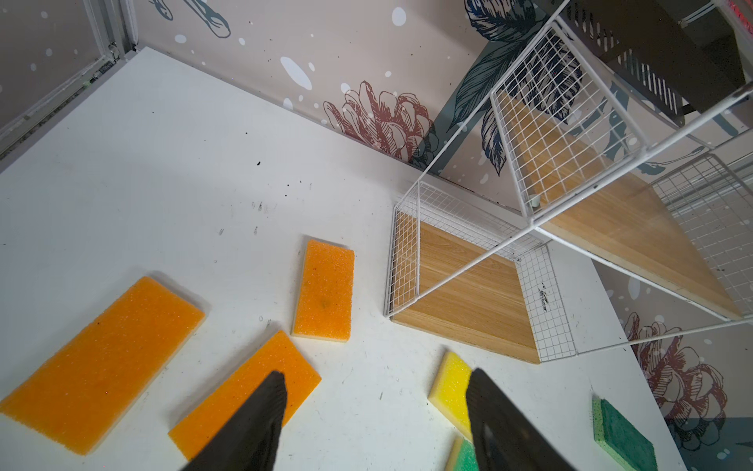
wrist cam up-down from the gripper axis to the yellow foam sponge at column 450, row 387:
24.4 cm down
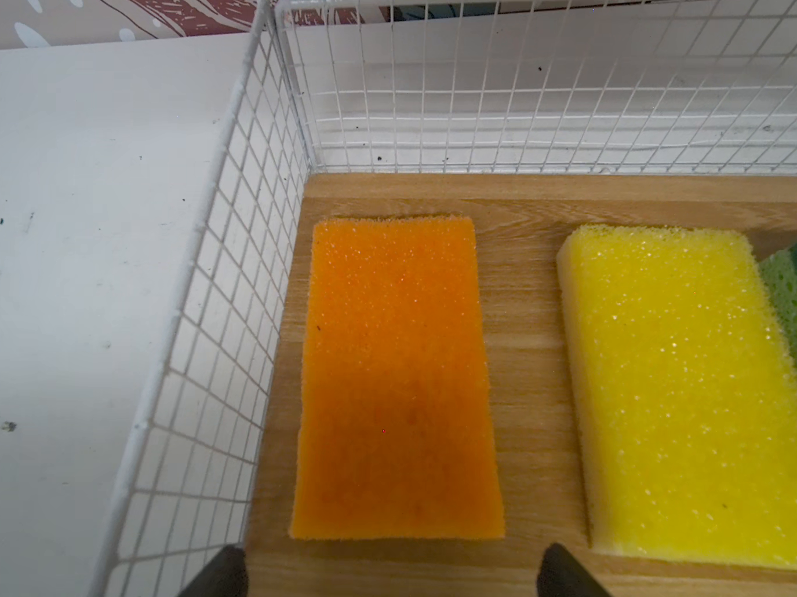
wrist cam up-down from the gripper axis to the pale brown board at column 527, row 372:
0.5 cm up
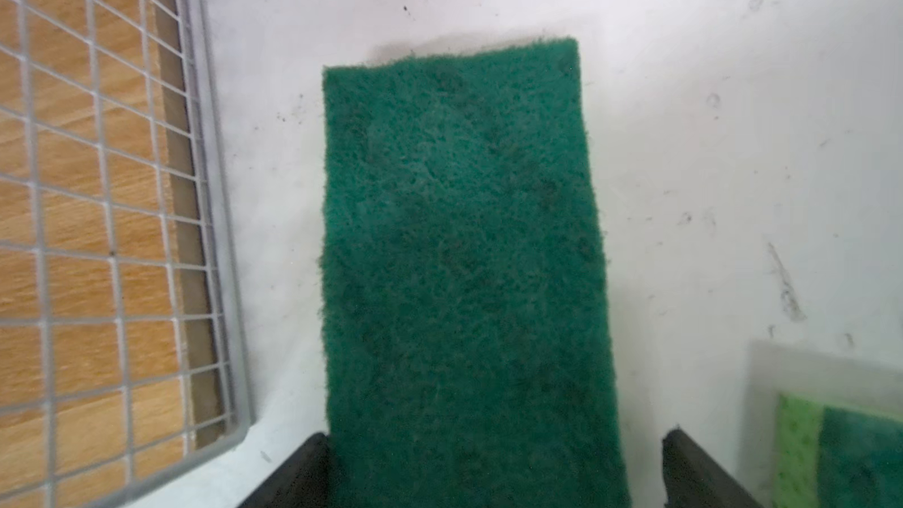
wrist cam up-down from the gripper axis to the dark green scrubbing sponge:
3.4 cm up
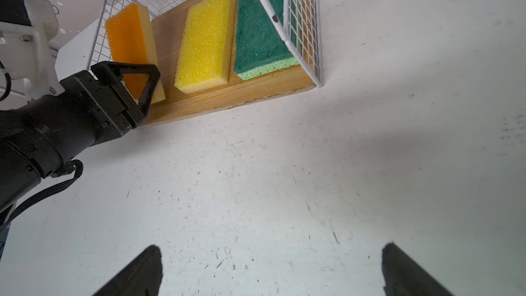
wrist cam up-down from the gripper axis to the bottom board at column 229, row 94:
0.4 cm up
